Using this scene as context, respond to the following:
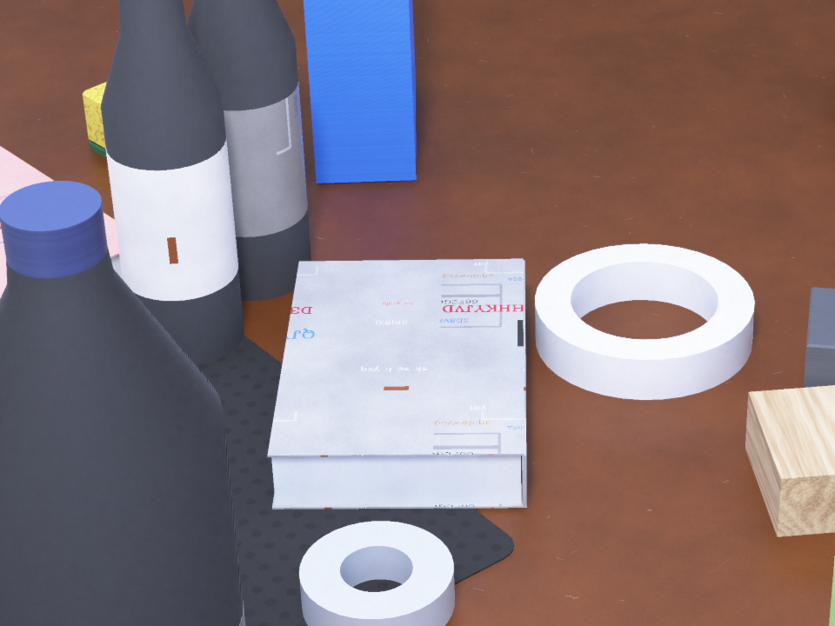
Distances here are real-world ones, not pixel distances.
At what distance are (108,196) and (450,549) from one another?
0.395 metres

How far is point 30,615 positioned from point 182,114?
429mm

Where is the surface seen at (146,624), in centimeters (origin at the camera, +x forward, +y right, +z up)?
(67.1, -8.3, -9.6)

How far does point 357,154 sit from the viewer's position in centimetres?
127.3

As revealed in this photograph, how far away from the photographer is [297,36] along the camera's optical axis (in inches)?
57.50

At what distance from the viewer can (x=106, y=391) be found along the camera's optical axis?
0.642 metres

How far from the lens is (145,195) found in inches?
42.20

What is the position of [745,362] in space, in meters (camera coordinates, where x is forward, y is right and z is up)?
(1.110, 0.167, -0.025)

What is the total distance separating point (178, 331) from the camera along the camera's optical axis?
1.113 m

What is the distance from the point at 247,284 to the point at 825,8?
0.508 metres

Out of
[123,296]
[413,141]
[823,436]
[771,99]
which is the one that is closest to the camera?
[123,296]

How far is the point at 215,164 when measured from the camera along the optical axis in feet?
3.534

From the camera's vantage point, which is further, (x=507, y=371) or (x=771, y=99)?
(x=771, y=99)

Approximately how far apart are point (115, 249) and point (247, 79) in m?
0.123

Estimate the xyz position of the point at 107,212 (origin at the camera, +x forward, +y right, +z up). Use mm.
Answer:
(1267, -180, 58)

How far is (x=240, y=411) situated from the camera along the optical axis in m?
1.088

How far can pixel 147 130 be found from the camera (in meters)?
1.052

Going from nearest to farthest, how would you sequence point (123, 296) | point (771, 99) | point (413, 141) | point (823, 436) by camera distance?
1. point (123, 296)
2. point (823, 436)
3. point (413, 141)
4. point (771, 99)

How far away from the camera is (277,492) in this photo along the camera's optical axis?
3.335 feet

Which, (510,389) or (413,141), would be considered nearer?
(510,389)

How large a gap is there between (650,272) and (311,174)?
0.794ft

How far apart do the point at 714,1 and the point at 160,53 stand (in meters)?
0.555
